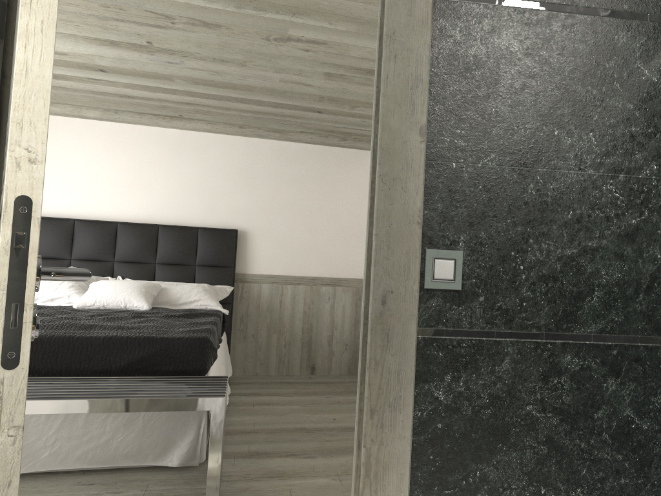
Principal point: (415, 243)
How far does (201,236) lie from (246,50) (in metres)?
2.69

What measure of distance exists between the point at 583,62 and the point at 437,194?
0.69 meters

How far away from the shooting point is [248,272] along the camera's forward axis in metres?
6.38

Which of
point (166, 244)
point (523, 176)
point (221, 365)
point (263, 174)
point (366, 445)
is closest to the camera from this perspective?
point (366, 445)

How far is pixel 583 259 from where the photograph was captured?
1.91 m

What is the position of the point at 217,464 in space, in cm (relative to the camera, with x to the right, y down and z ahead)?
(-102, 114, 291)

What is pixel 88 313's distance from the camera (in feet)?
14.9

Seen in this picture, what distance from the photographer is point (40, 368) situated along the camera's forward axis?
3244 millimetres

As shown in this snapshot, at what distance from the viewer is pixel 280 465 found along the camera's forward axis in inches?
140

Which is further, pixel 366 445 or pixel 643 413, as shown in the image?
pixel 643 413

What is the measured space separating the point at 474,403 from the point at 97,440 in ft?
8.39

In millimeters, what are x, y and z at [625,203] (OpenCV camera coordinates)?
(725, -138, 1940)

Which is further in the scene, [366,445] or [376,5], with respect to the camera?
[376,5]

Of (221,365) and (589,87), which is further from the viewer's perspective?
(221,365)

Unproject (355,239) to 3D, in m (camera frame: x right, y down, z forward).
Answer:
(-0.71, -0.05, 6.75)

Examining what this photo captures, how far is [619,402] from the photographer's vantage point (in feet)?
6.26

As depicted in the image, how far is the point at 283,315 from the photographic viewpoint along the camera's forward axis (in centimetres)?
647

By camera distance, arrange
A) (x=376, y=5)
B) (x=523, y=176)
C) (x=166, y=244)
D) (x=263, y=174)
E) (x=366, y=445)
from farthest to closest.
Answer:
(x=263, y=174) > (x=166, y=244) > (x=376, y=5) > (x=523, y=176) > (x=366, y=445)

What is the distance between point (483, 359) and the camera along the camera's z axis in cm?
186

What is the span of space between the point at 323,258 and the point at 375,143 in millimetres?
4856

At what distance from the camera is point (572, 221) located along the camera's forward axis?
1.92 meters

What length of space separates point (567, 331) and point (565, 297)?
11cm

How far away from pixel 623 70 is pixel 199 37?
3.03 meters
